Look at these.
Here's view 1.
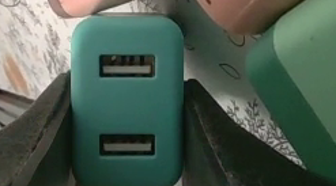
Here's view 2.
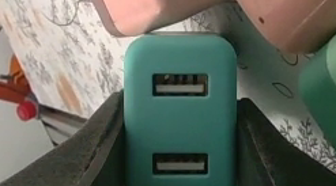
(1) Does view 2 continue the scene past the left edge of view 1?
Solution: Yes
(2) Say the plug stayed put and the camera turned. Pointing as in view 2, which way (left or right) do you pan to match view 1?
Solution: Right
